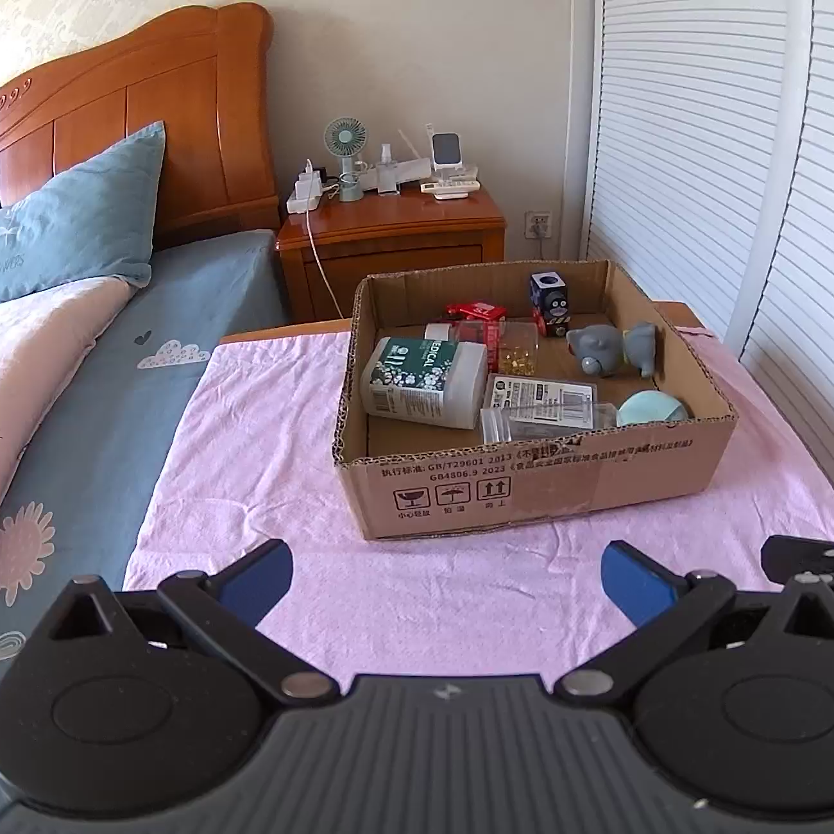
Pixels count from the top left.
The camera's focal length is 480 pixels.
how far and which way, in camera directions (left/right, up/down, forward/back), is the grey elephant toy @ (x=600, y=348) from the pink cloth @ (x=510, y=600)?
Right by 8.0 centimetres, up by 16.5 centimetres and forward by 8.2 centimetres.

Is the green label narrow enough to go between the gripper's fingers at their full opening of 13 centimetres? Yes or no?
Yes.

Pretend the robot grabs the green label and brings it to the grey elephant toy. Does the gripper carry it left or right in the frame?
Right.

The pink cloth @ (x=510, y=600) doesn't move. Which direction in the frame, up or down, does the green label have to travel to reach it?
Down.

